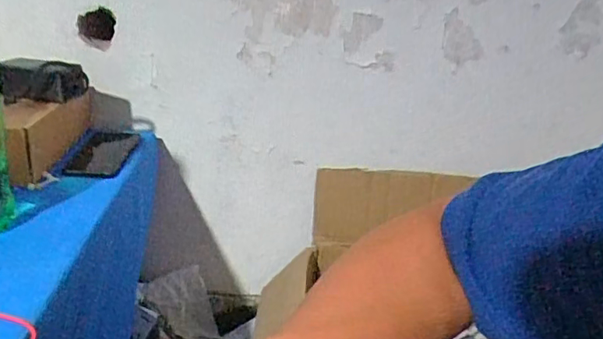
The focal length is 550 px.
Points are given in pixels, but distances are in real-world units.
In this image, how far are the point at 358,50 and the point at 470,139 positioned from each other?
0.257 meters

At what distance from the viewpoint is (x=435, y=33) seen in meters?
0.963

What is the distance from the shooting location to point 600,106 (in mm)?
971

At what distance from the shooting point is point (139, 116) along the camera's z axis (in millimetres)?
955

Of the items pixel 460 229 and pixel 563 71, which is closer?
pixel 460 229

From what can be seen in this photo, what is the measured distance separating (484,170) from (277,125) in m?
0.382

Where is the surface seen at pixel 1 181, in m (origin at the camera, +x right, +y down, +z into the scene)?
(-0.333, 0.014, 0.590)

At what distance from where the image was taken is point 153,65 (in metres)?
0.896

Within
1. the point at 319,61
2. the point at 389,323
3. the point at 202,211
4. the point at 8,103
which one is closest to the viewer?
the point at 389,323

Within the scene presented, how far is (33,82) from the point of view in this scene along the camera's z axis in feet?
2.549

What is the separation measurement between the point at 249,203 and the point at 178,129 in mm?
191

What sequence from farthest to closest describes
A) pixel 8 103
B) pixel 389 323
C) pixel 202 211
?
1. pixel 202 211
2. pixel 8 103
3. pixel 389 323

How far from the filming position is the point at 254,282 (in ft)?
3.572

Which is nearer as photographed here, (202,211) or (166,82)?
(166,82)

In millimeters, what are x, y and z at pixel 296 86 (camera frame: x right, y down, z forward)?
(-9, -141, 930)

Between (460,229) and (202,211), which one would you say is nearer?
(460,229)

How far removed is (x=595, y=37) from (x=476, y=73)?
0.678 ft

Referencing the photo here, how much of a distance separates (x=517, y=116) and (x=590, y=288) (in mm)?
720

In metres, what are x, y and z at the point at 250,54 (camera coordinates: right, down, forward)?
(-0.087, -0.194, 0.921)

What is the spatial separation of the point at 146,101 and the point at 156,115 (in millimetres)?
31

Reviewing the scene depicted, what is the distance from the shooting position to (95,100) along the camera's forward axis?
0.923m

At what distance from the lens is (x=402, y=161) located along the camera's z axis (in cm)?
97.1

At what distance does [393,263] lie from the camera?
361mm
